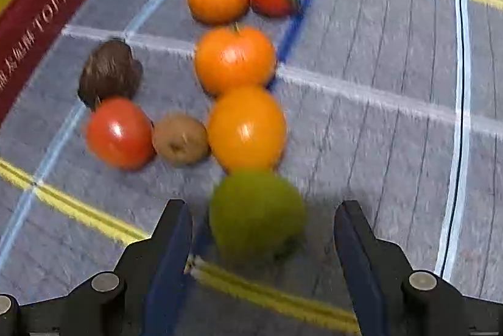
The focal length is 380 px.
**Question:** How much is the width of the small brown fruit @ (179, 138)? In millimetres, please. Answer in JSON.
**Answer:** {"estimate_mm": 25}

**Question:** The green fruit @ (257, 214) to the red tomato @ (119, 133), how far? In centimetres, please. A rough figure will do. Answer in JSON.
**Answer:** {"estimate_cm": 8}

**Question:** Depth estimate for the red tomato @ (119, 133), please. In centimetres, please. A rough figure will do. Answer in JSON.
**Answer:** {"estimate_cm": 16}

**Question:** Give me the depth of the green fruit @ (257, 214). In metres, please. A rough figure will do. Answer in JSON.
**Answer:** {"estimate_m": 0.13}

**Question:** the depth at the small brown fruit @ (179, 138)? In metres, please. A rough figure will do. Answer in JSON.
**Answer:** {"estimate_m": 0.16}

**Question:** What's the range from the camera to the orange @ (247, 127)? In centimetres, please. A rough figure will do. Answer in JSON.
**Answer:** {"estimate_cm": 15}

